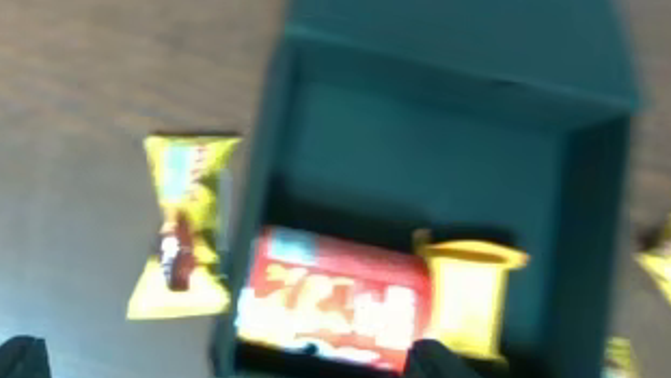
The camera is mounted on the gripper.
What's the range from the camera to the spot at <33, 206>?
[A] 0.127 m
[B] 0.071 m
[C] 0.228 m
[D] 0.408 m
D
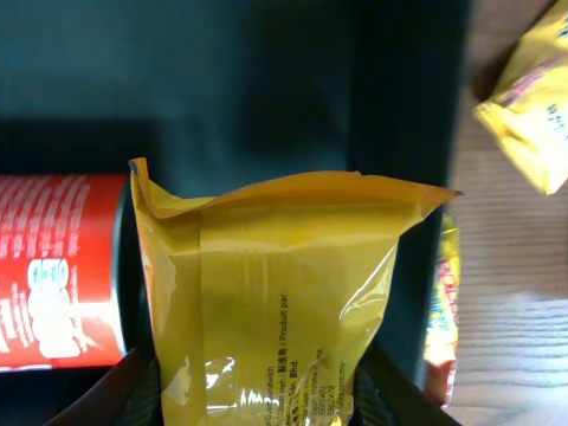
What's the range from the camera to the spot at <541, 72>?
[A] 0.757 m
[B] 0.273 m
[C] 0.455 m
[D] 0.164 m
D
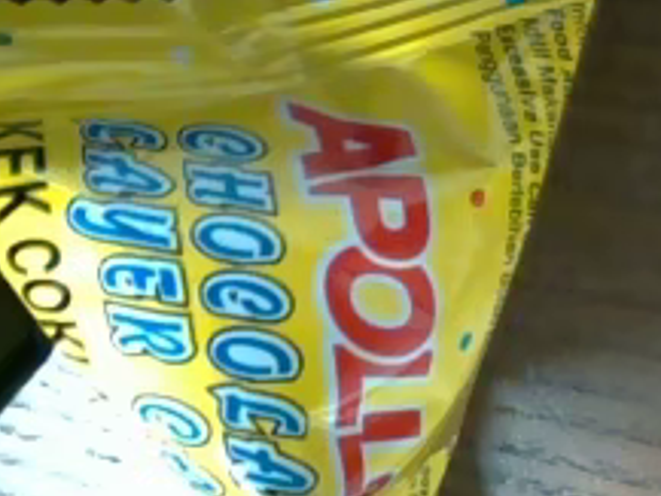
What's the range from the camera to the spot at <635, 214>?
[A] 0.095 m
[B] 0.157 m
A
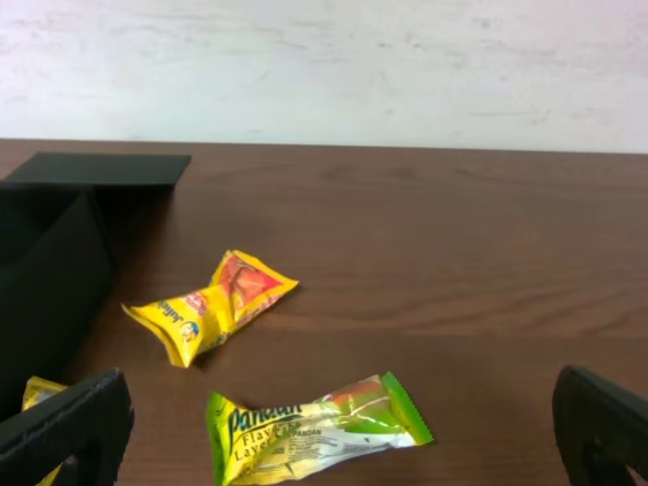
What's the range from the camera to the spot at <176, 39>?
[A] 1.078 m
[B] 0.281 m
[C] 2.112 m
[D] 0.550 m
D
